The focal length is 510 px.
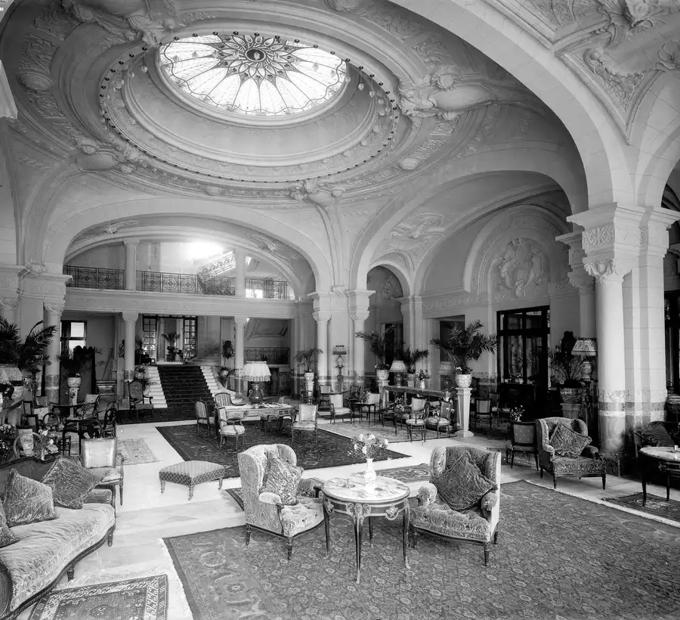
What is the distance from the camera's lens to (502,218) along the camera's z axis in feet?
47.4

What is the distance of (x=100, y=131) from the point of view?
32.2 feet

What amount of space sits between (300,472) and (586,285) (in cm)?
618

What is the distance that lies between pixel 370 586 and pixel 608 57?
700 cm

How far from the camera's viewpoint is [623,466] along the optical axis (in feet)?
23.9

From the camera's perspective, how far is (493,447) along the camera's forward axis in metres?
9.55

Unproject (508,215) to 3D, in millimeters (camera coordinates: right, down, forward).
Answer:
(4740, -2661, 14219)

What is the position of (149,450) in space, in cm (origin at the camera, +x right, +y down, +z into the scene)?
(-353, 260, 941)

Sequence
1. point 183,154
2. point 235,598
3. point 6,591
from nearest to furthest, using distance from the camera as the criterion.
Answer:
point 6,591
point 235,598
point 183,154

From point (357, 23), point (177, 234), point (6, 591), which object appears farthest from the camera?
point (177, 234)

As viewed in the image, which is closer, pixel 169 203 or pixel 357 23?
pixel 357 23

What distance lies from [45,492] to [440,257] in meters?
14.2

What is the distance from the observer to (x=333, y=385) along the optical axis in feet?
51.0

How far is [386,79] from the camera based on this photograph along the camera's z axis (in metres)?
8.20

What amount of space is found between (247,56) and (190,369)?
541 inches

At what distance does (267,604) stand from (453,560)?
5.43 ft

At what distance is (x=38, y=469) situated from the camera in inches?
198

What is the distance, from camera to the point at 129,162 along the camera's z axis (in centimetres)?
1127

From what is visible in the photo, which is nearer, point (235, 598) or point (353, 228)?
point (235, 598)

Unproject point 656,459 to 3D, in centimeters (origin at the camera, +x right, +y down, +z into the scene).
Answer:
(379, 179, 606)

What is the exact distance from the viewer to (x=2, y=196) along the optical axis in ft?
35.6

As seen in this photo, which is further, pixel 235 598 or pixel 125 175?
pixel 125 175

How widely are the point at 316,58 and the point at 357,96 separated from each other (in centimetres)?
120
